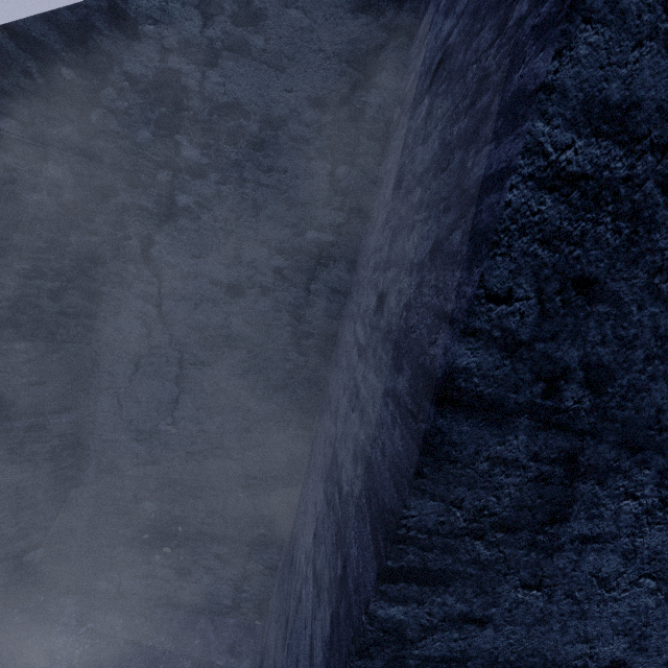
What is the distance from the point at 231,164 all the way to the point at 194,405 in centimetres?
241

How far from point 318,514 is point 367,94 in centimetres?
349

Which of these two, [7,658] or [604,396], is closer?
[604,396]

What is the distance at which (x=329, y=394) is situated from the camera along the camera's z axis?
3.06 meters

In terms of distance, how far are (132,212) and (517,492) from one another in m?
3.57

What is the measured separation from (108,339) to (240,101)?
2574 mm

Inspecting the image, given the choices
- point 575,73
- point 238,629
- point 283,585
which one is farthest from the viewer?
point 238,629

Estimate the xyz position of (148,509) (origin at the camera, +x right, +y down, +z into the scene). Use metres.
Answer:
(-2.08, 1.97, 3.74)

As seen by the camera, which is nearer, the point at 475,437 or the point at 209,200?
the point at 475,437

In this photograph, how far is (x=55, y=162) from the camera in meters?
2.79

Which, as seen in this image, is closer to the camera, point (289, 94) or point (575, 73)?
point (575, 73)

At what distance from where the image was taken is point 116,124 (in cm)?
293

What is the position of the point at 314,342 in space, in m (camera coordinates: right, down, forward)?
(-0.20, 0.09, 3.45)

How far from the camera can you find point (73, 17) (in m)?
2.55

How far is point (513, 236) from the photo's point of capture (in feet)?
2.82

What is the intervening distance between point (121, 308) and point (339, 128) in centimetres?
269

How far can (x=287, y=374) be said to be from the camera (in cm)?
351

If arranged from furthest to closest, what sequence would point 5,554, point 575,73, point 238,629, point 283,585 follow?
point 238,629, point 5,554, point 283,585, point 575,73

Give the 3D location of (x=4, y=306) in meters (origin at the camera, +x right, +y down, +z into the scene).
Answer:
(-2.81, -0.24, 2.85)

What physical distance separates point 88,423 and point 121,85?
3219 mm

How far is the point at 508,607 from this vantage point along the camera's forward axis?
1.12 meters

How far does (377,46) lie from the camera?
9.66 feet

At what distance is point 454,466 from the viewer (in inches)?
39.1
